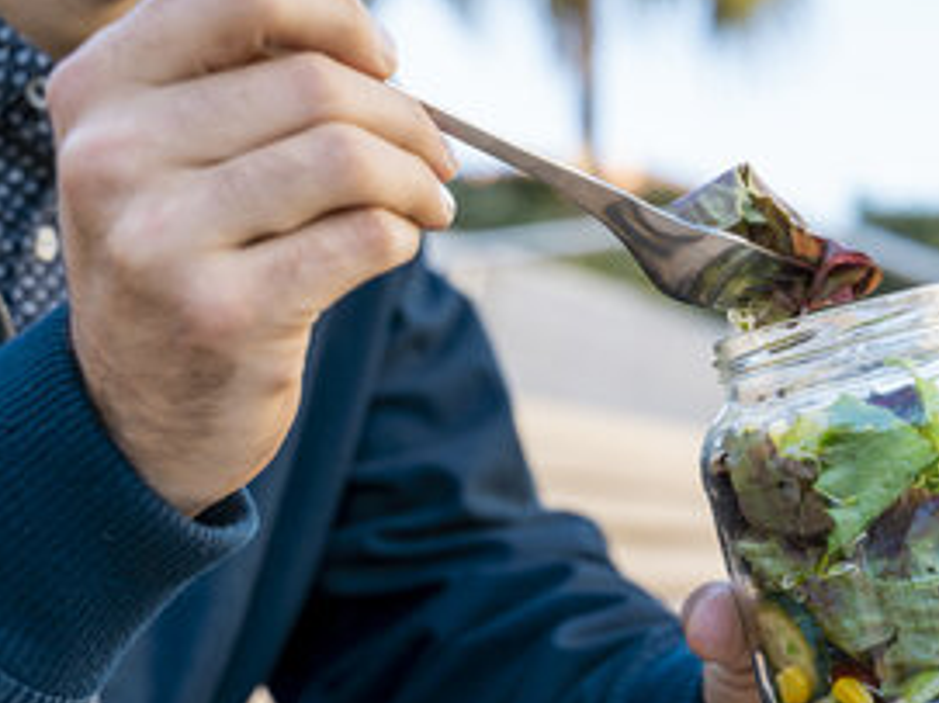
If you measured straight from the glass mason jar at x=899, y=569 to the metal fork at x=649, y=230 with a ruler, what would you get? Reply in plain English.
That's roughly 10.4 cm.
